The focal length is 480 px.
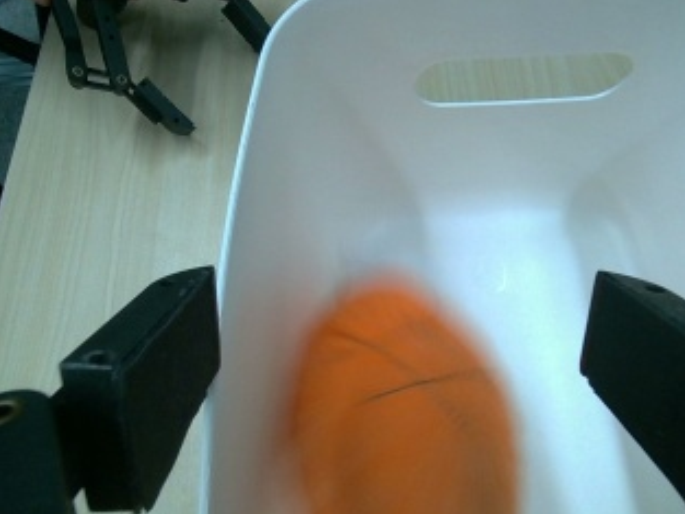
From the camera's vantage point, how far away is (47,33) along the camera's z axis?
0.363m

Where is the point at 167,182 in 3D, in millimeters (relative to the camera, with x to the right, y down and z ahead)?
(-111, -47, 306)

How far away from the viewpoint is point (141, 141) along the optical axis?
32.0 centimetres

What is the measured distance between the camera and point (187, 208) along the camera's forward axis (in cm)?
29.8

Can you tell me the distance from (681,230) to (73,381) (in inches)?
10.19

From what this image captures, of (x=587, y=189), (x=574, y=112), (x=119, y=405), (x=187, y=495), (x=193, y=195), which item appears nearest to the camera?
(x=119, y=405)

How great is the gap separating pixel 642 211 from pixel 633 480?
13.3 cm

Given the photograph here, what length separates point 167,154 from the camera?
31.4 cm

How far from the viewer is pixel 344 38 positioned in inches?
6.66

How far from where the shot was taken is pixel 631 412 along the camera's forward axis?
0.083 m

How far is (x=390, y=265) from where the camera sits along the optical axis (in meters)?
0.266

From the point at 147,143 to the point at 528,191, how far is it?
0.797ft

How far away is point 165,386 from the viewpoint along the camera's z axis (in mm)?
72

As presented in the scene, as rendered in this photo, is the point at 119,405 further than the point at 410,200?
No

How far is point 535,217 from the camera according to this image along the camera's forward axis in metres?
0.271

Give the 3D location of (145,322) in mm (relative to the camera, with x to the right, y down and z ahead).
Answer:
(-29, 10, 72)

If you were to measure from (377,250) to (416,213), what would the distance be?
1.26 inches

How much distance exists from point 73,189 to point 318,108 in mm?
207

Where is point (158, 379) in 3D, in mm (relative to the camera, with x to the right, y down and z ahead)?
(-27, 18, 70)

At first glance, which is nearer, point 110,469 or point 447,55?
point 110,469

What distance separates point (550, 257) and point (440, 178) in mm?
77

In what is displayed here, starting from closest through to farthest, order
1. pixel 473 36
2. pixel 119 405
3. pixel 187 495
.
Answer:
pixel 119 405 → pixel 473 36 → pixel 187 495

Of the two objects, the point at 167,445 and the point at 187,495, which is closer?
the point at 167,445
